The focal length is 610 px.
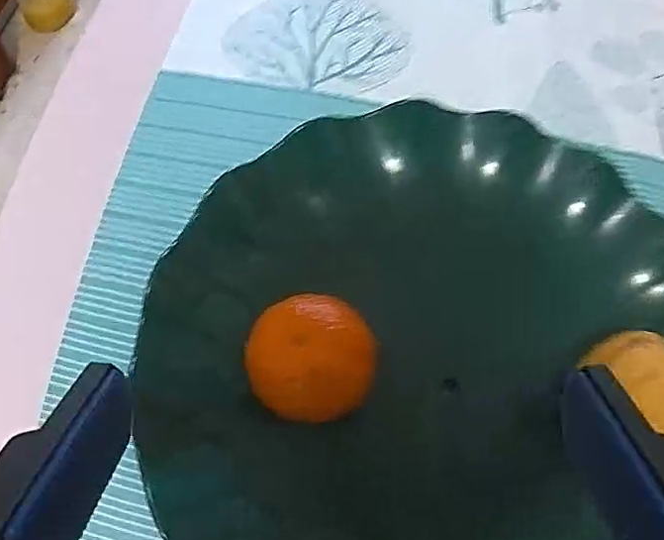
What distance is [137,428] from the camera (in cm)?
20.2

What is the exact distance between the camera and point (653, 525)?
75mm

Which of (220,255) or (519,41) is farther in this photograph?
(519,41)

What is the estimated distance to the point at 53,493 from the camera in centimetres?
8.2

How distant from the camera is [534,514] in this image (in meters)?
0.215

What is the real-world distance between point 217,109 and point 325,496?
186 millimetres

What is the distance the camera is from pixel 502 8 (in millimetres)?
329

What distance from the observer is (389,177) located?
26.0 cm

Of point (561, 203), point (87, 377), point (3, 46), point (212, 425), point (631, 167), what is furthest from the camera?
point (3, 46)

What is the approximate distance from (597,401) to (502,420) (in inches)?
5.32

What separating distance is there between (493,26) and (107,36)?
0.726ft

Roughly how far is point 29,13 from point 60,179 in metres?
1.214

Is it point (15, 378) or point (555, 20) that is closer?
point (15, 378)

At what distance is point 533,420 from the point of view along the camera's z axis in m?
0.230

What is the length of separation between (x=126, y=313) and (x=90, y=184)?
6.8cm

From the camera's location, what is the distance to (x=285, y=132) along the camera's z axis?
0.936ft

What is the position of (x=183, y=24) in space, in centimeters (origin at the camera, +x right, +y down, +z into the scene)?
(-8.3, -13.5, 31.1)

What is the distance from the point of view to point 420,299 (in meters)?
0.247

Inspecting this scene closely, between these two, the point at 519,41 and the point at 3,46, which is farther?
the point at 3,46

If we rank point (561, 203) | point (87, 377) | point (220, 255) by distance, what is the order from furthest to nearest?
point (561, 203) > point (220, 255) > point (87, 377)

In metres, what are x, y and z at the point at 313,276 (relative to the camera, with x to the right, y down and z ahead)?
(-0.008, 0.003, 0.247)

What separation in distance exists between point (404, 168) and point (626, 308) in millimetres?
117

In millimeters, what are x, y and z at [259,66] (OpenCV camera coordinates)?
(-38, -104, 301)
